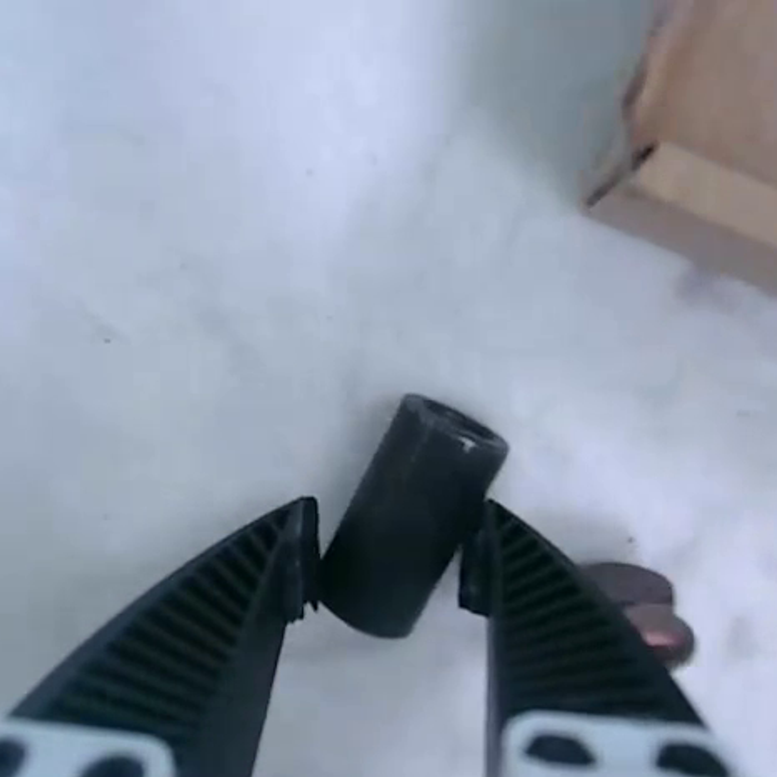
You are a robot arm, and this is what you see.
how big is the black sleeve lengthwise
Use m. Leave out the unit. 0.040
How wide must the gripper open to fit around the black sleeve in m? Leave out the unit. 0.019
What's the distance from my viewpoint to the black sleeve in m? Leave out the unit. 0.117
